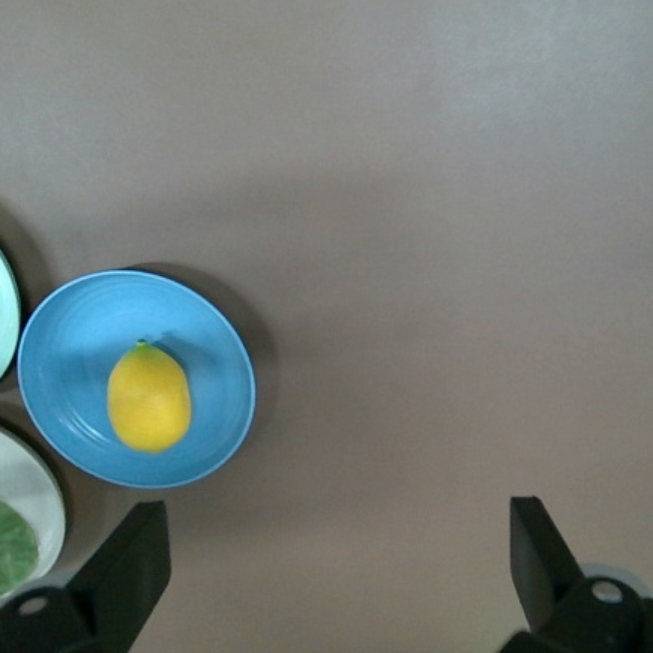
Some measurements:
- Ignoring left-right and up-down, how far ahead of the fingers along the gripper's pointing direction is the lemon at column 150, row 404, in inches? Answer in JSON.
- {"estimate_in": 10.9}
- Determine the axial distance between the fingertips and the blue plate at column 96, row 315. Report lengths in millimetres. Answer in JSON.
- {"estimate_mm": 320}
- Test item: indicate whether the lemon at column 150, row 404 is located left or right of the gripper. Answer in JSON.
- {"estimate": "left"}
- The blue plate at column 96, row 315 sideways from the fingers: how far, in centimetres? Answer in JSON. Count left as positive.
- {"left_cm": 22.0}
